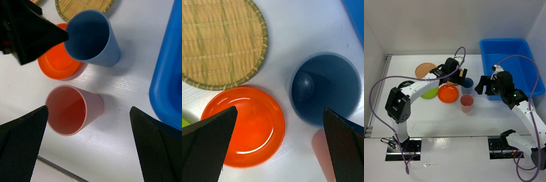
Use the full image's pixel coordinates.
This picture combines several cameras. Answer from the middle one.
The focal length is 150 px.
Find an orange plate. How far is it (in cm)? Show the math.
Location: (248, 127)
Endpoints: (228, 90), (265, 160)
Size in the image = sqrt((265 - 228)^2 + (160 - 90)^2) = 79 px
Real size ≈ 14.8 cm
Depth = focal length * real size / size in the image = 150 * 14.8 / 79 = 28.1 cm
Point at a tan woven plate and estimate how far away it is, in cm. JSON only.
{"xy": [212, 41], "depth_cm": 25.8}
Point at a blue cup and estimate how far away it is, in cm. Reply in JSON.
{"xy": [326, 89], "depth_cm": 24.6}
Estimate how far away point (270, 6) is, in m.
0.273
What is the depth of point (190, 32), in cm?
24.9
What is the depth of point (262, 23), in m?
0.255
